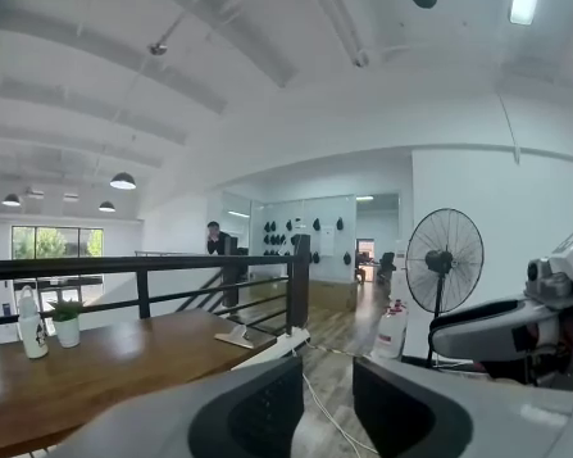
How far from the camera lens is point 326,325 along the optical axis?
99.34 inches

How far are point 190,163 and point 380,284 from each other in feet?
16.471

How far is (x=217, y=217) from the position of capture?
153.87 inches

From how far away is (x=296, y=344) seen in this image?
5.965ft

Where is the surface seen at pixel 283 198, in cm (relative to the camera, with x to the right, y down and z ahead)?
(-6.8, -73.3, 469.6)

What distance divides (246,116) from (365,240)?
355.9 centimetres

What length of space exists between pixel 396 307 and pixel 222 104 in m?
4.359

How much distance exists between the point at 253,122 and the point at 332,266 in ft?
9.666

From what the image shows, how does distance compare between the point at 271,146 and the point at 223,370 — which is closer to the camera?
the point at 223,370

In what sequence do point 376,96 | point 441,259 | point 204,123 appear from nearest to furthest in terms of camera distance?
point 441,259 < point 376,96 < point 204,123

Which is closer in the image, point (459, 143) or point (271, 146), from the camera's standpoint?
point (459, 143)

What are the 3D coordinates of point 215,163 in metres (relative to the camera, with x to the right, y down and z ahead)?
(-1.238, -1.148, 3.407)

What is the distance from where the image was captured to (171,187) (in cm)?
451.3

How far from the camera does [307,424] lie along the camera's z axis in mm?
826

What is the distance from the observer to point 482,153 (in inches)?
46.65

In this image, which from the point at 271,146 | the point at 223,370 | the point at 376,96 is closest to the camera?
the point at 223,370

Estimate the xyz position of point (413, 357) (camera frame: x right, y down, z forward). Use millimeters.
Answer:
(1197, 1227, 1350)

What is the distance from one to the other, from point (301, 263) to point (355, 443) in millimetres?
1755

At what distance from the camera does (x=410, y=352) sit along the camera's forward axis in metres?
1.380

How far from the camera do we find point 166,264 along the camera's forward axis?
103.9 cm

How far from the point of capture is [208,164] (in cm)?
356.7

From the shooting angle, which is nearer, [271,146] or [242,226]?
[271,146]

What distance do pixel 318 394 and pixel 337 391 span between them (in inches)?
5.95
